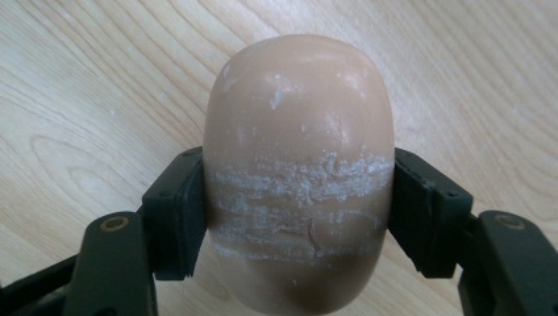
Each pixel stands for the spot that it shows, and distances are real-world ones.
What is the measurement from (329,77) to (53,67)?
13.0cm

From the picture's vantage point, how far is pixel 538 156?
14.4cm

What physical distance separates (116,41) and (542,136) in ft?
0.680

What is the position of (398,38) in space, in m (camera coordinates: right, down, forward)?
(0.054, -0.053, 0.128)

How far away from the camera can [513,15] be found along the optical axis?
12.4 centimetres

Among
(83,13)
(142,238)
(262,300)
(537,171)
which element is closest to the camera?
(142,238)

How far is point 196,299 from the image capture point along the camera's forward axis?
15.5 centimetres

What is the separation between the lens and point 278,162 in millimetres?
69

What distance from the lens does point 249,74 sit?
0.069 meters

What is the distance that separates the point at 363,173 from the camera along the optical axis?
0.073m

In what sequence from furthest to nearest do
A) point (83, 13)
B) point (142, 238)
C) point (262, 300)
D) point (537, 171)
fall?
point (537, 171) > point (83, 13) > point (262, 300) > point (142, 238)

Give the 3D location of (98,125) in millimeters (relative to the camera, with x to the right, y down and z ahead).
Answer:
(-85, -15, 134)

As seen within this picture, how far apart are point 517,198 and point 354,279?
125 millimetres

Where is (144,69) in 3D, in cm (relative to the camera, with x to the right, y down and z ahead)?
(-6.1, -4.0, 12.9)

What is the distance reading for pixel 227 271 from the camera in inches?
3.32

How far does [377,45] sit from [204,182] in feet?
0.326

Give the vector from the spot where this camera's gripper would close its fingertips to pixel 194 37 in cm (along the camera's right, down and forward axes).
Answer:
(-4.6, -6.0, 1.4)

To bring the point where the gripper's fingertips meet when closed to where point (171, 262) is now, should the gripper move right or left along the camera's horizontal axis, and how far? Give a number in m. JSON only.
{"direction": "left", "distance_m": 0.035}

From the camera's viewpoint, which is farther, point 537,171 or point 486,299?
point 537,171

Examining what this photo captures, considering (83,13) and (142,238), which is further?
(83,13)

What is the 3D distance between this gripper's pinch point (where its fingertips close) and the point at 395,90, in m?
0.064

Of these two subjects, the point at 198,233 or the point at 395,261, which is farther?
the point at 395,261

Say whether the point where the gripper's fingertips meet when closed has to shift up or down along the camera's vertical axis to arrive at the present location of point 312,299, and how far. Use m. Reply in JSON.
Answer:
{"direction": "down", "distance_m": 0.034}

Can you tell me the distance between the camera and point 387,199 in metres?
0.082

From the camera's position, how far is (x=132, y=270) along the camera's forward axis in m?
0.053

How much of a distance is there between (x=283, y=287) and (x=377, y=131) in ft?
0.163

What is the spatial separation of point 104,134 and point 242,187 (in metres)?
0.097
